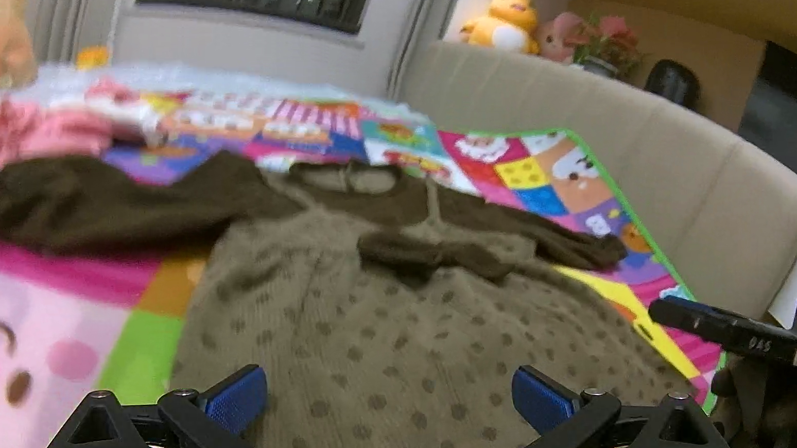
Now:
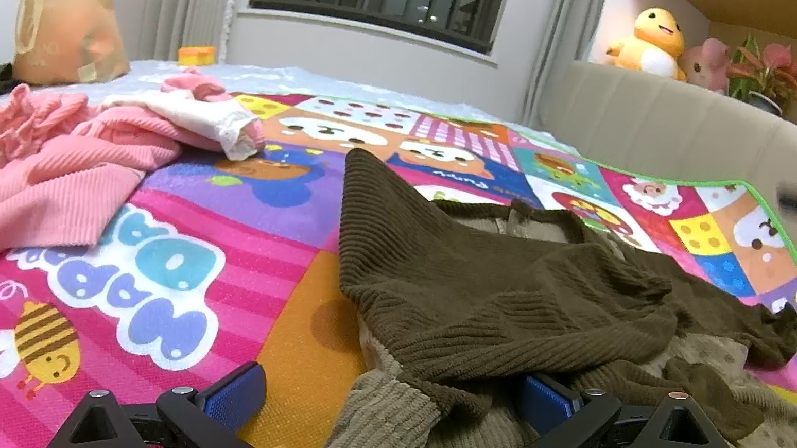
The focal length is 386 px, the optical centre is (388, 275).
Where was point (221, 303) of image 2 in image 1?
hidden
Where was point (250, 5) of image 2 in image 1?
[136, 4]
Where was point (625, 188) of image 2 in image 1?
[457, 143]
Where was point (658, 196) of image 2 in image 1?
[487, 148]
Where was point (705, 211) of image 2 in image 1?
[527, 155]
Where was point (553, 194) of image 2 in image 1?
[383, 153]
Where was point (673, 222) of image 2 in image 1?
[497, 166]
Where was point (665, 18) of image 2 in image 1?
out of view
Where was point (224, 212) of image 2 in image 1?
[153, 176]
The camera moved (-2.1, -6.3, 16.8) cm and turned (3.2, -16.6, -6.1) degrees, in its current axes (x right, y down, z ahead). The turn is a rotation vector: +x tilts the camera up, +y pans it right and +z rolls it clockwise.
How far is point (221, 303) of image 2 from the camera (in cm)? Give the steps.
In image 1: hidden, so can't triangulate
Depth ~ 17.5 cm
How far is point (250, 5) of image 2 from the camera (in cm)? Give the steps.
In image 1: (136, 4)
Lens distortion: too large to triangulate
Depth ~ 170.4 cm
